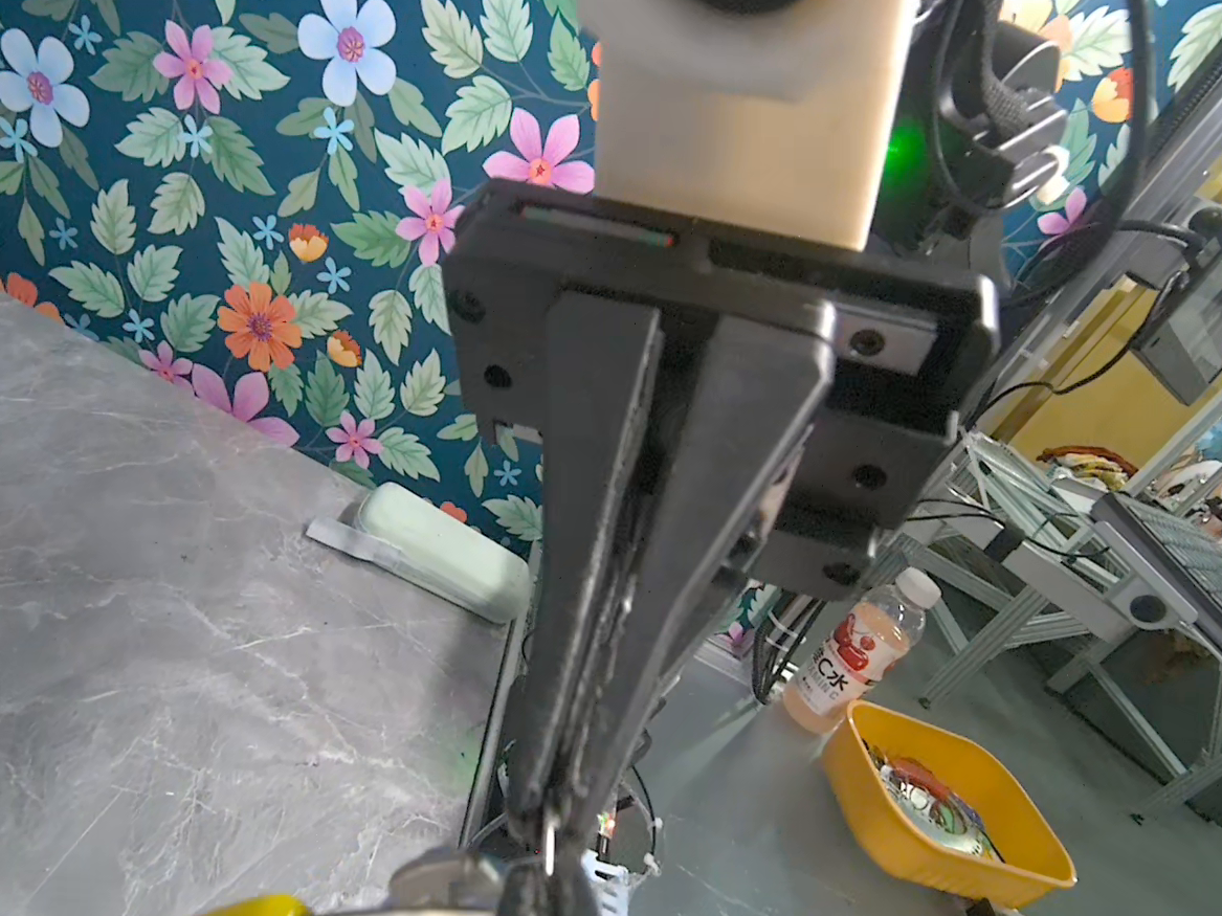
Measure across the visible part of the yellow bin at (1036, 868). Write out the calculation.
Physical size ≈ 25.7 cm
Edge pixels: (824, 767), (1072, 861)
Size in pixels = √((1072 - 824)² + (861 - 767)²) = 265 px
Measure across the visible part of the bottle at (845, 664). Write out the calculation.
Physical size ≈ 19.8 cm
Edge pixels: (794, 718), (929, 578)
Size in pixels = √((929 - 794)² + (718 - 578)²) = 194 px
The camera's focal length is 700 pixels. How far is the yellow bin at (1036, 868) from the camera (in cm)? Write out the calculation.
Distance = focal length × physical size / size in pixels = 700 × 25.7 / 265 = 67.9 cm
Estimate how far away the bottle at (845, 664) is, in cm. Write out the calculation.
Distance = focal length × physical size / size in pixels = 700 × 19.8 / 194 = 71.4 cm
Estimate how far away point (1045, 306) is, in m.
0.60
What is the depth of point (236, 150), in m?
0.66
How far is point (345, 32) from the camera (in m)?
0.61
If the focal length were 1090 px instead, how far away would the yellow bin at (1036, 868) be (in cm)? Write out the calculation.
Distance = focal length × physical size / size in pixels = 1090 × 25.7 / 265 = 105.7 cm
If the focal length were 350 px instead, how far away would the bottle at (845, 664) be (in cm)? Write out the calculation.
Distance = focal length × physical size / size in pixels = 350 × 19.8 / 194 = 35.7 cm
